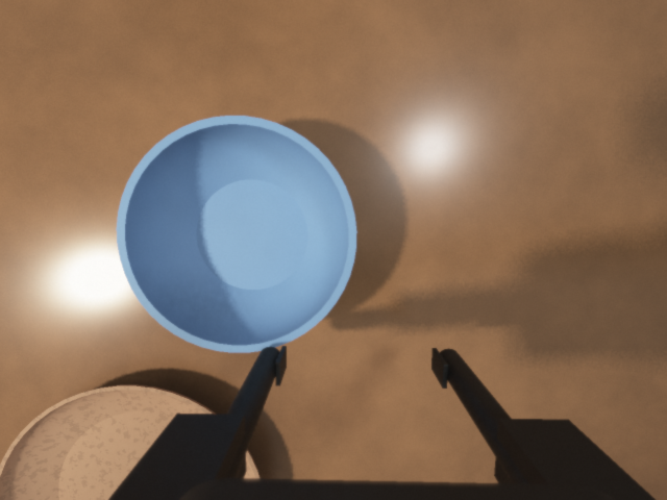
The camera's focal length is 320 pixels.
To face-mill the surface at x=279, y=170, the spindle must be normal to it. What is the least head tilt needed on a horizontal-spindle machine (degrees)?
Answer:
50 deg
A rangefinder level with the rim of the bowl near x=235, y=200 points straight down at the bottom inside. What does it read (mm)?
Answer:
34 millimetres
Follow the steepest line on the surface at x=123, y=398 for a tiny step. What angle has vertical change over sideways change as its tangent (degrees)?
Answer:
30 deg
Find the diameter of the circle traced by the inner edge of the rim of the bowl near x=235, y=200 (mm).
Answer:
110 millimetres
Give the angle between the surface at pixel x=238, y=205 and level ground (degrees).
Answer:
0 deg
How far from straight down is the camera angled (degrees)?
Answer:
5 deg
